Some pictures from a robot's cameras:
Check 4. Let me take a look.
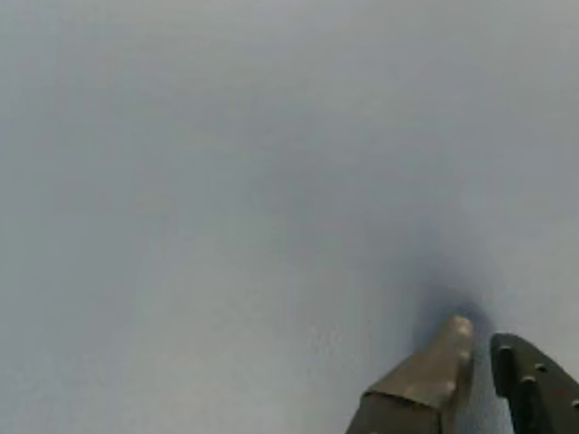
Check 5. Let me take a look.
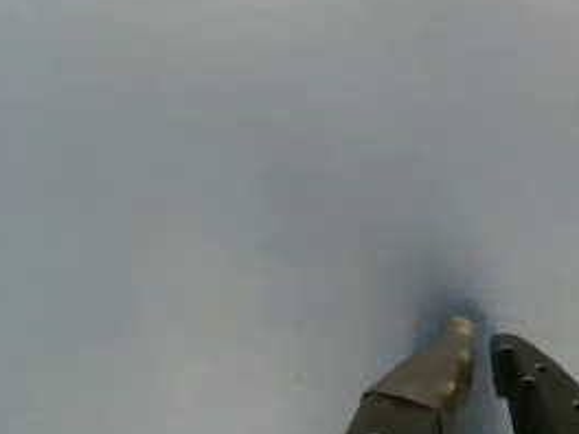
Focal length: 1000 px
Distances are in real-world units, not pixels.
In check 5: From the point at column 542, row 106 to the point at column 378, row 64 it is 25 millimeters.
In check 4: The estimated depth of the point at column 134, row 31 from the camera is 149 millimeters.
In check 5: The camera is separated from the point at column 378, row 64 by 146 millimeters.
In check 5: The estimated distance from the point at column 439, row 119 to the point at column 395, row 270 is 23 millimeters.
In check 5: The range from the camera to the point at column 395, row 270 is 145 millimeters.
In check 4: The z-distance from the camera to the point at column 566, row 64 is 143 millimeters.
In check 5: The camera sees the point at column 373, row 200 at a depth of 146 millimeters.
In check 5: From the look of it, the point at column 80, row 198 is 150 millimeters from the camera.
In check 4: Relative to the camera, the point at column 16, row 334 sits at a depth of 149 millimeters.
